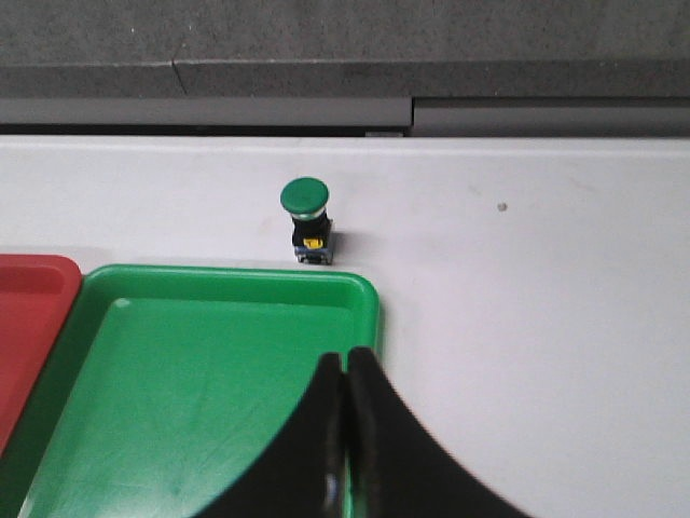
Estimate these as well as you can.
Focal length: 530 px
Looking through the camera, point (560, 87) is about 0.48 metres away.
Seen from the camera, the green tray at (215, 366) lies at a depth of 0.42 metres.
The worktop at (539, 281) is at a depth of 0.44 metres.
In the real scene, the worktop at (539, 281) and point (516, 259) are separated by 0.03 metres, point to point.
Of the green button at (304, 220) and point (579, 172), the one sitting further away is point (579, 172).
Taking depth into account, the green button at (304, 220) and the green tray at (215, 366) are 0.13 metres apart.
